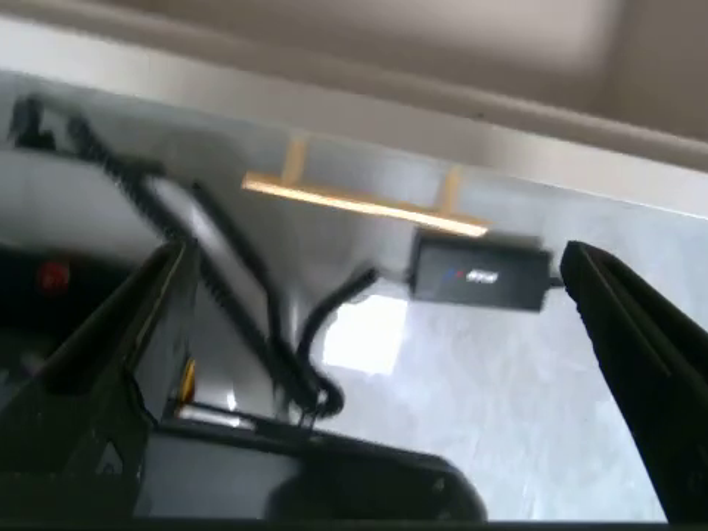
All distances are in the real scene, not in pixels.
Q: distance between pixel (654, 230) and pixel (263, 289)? 647 mm.
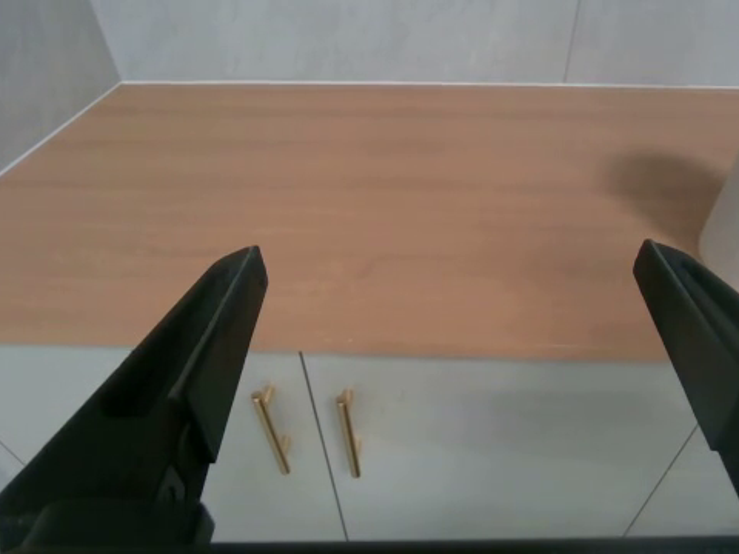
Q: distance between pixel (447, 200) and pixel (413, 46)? 382 mm.
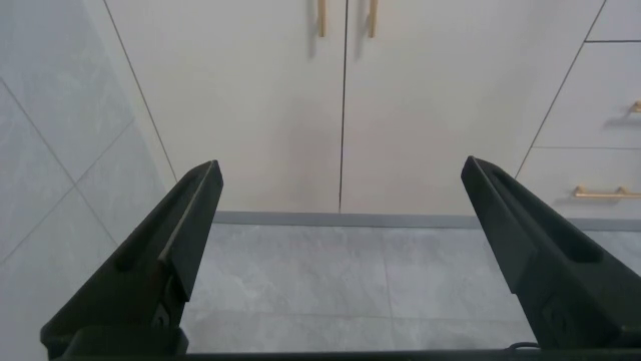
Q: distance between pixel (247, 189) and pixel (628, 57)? 805 mm.
